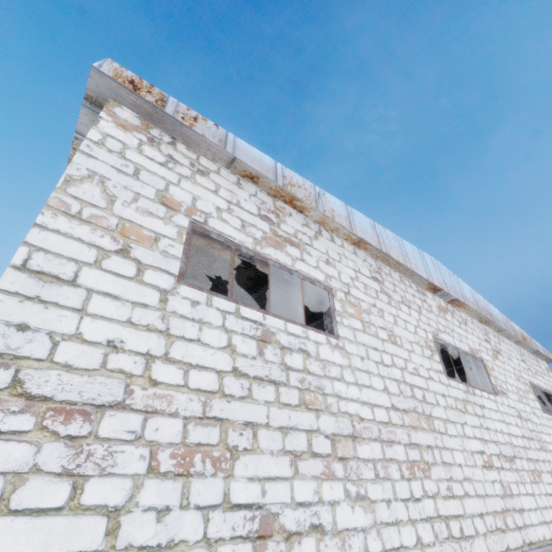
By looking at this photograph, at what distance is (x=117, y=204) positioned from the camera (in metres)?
3.58

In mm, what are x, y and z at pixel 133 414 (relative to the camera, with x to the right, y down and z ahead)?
(-1284, 1237, 2675)

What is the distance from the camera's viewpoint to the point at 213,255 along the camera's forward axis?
746 cm

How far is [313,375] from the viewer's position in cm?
433

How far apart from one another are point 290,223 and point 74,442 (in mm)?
4595

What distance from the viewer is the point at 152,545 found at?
2340 mm

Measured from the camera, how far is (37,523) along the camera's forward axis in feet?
6.59

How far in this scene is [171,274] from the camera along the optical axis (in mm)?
3603

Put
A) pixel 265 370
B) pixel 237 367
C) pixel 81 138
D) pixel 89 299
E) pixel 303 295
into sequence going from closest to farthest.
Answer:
pixel 89 299 → pixel 237 367 → pixel 265 370 → pixel 81 138 → pixel 303 295

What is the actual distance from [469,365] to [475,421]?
358 inches

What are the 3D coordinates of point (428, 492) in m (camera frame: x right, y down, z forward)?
(2.34, 3.35, 4.73)

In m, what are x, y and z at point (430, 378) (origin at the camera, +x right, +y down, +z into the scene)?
(3.23, 2.16, 6.46)

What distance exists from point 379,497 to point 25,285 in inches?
190

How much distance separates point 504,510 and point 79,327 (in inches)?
315

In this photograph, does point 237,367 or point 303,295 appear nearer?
point 237,367

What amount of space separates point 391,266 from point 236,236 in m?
4.75

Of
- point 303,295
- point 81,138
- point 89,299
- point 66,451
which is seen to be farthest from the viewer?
point 303,295

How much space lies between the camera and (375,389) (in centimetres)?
509

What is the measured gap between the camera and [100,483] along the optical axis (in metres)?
2.31

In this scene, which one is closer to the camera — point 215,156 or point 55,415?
point 55,415

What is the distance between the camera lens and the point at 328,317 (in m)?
5.39

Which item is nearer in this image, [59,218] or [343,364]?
[59,218]

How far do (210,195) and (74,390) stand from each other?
321 cm
